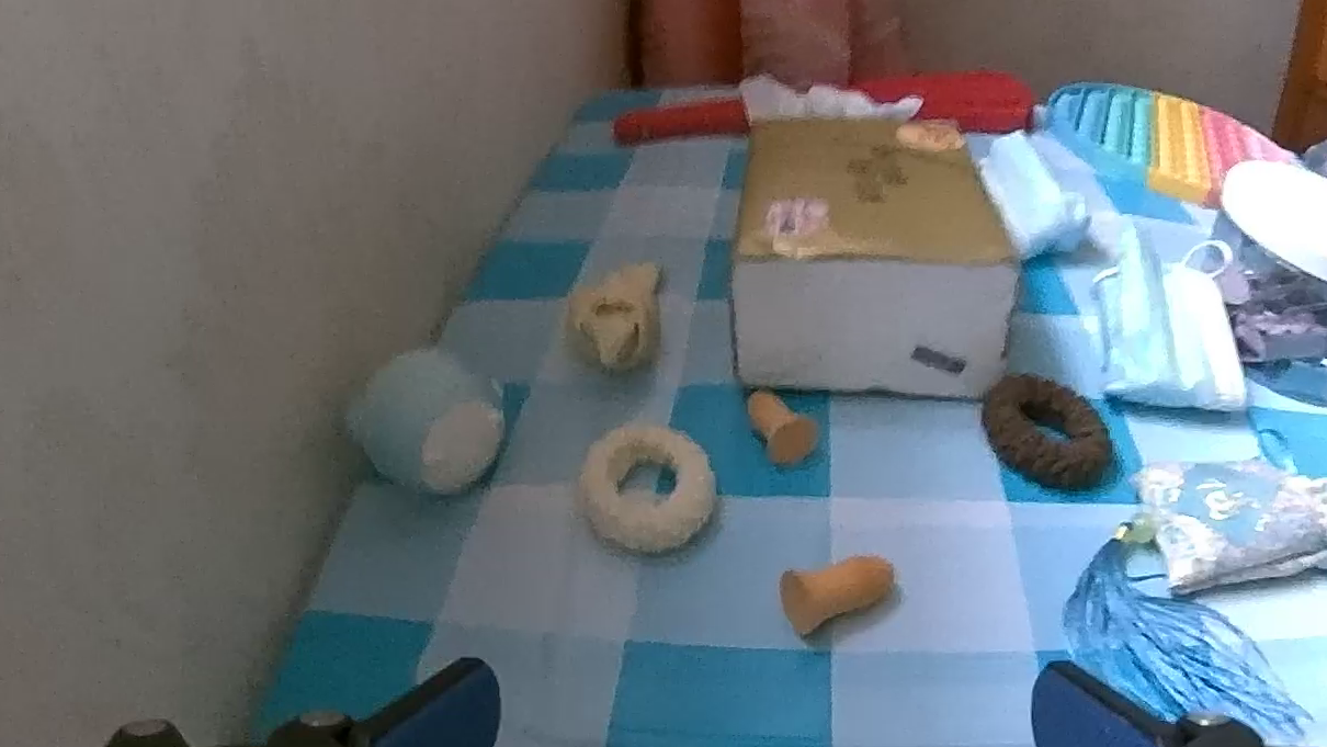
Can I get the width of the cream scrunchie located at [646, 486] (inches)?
1.6 in
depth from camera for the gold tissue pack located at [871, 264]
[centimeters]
25.4 cm
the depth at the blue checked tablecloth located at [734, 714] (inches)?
7.9 in
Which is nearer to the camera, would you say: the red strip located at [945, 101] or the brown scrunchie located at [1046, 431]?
the brown scrunchie
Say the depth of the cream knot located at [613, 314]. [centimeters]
28.5 cm
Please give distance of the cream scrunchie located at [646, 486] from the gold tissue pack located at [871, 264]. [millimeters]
101 mm
